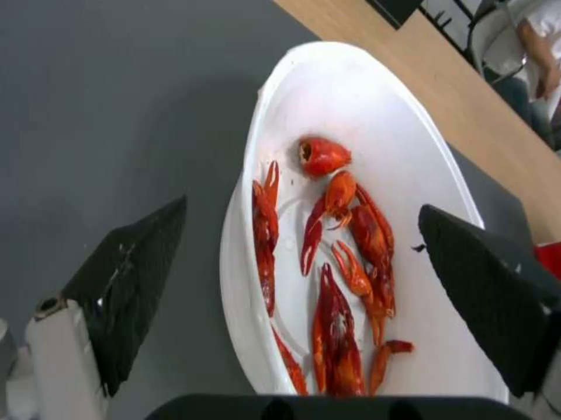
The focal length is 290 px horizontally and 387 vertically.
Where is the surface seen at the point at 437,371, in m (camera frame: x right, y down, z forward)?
(0.130, 0.099, 0.231)

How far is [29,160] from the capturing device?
0.572 feet

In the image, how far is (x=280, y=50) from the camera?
32.4cm

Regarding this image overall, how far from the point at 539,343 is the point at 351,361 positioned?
162mm

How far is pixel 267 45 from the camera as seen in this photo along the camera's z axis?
0.32 meters

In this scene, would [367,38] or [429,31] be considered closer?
[367,38]

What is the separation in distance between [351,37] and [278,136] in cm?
25.6

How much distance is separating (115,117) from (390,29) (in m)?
0.46

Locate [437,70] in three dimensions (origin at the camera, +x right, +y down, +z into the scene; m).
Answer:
(0.310, -0.209, 0.552)

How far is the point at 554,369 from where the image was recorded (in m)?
0.07

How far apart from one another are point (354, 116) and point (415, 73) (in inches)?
12.44

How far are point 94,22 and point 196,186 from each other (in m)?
0.12

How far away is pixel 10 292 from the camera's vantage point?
0.505 ft

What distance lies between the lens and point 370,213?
0.27m

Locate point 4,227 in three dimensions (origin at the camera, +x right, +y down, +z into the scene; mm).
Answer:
(-158, 7, 160)

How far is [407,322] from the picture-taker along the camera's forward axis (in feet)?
0.86

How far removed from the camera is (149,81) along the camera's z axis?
0.23 metres

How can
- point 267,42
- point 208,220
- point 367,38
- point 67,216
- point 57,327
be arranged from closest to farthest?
point 57,327 → point 67,216 → point 208,220 → point 267,42 → point 367,38

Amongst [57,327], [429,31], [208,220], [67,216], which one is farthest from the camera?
[429,31]

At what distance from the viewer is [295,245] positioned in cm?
23.8

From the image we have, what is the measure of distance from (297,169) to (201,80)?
0.11 metres

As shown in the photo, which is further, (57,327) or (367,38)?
(367,38)
